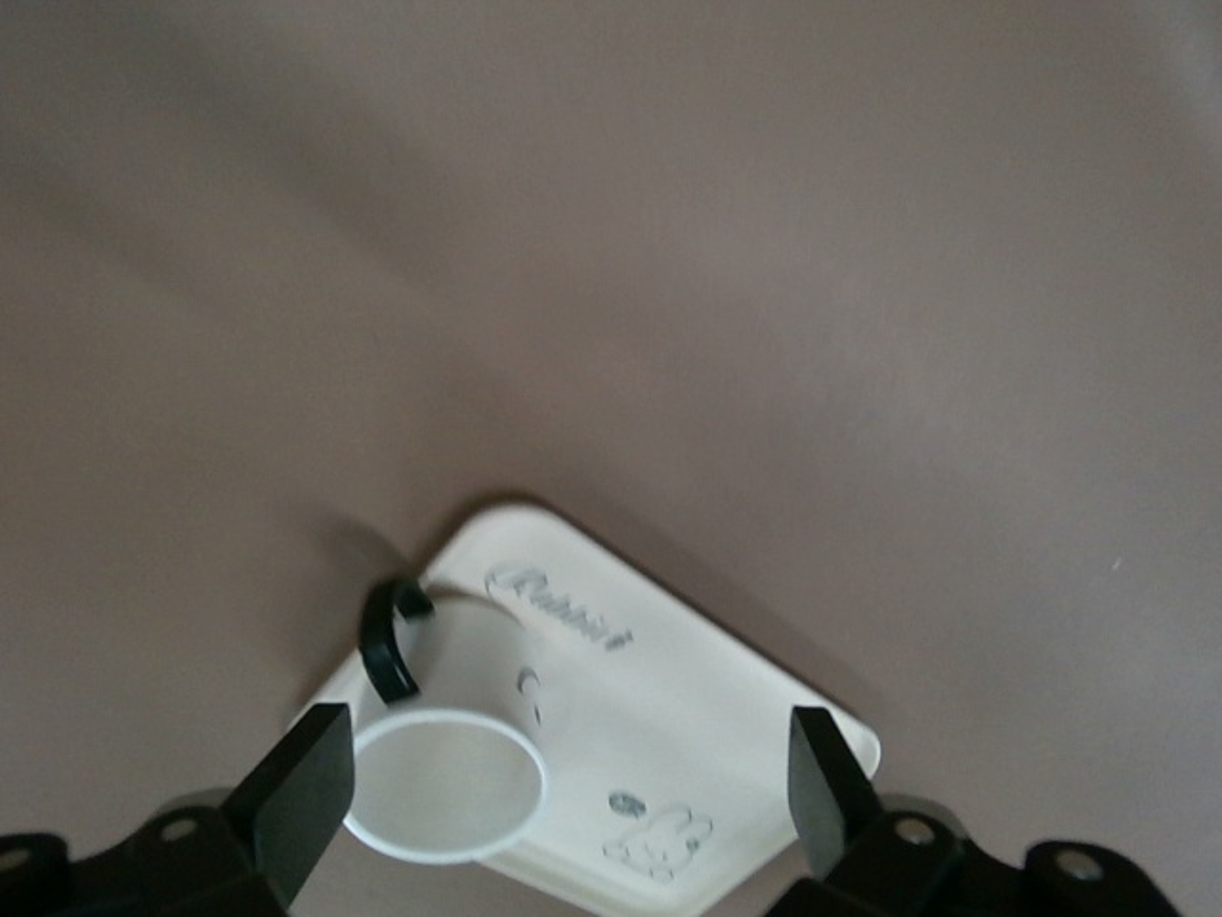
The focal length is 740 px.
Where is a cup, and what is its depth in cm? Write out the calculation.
Location: (443, 667)
Opposite edges: (443, 862), (462, 595)
Apparent span = √((462 − 443)² + (862 − 595)²) = 268 px
Actual span ≈ 12.4 cm
Depth = focal length × actual span / apparent span = 740 × 12.4 / 268 = 34.2 cm
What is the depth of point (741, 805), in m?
0.47
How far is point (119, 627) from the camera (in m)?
0.37
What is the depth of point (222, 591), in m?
0.37
